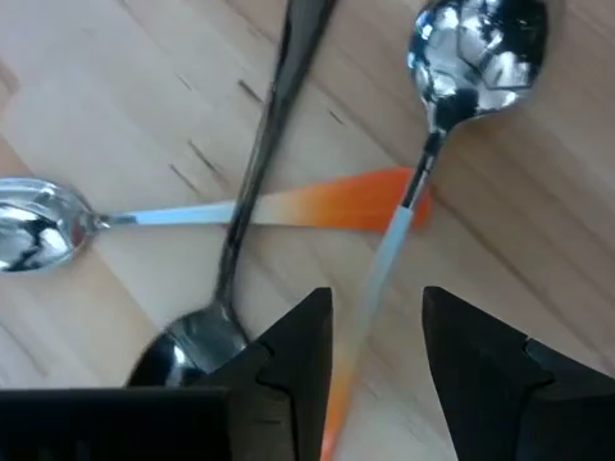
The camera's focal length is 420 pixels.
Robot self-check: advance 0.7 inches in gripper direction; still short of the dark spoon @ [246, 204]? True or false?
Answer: True.
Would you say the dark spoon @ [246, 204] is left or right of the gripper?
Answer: Left.
